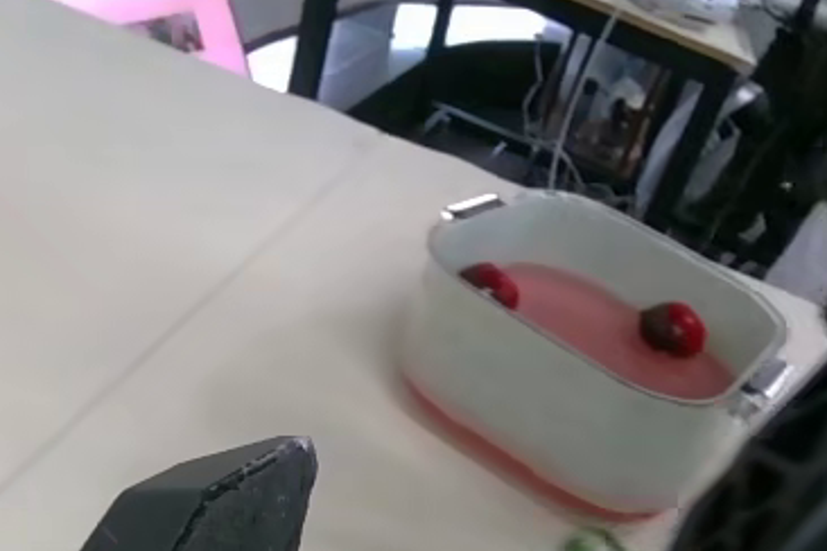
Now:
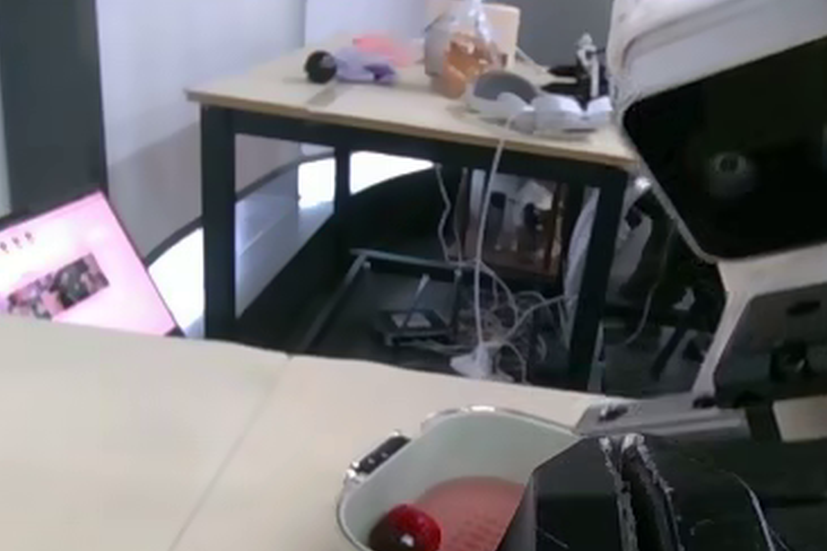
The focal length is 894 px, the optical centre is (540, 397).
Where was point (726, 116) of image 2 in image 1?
out of view
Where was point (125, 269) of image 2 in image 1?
[223, 42]
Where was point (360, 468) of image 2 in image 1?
[456, 213]
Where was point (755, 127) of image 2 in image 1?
out of view
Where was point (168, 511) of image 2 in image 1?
[248, 230]
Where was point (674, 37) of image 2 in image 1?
out of view
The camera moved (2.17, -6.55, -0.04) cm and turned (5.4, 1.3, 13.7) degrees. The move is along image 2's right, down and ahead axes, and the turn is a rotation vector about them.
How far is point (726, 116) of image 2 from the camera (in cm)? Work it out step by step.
Match in image 1: out of view, so can't triangulate
Depth: about 12.9 cm
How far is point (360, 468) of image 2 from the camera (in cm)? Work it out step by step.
Match in image 1: (456, 213)
Lens distortion: small
With the camera's turn undone = (456, 213) rotated by (-5.4, -1.3, -13.7) degrees = (406, 325)
Shift in y = 325 - 468 = -143 px
Pixels from centre = 325 - 397 = -72 px
Depth = (focal length * move down - pixels from centre * move ahead) / shift = (894 * (-6.55) - (-72) * (-0.04)) / (-143) = (-5855.7 - 2.88) / (-143) = -5858.58 / (-143) = 41.0 cm
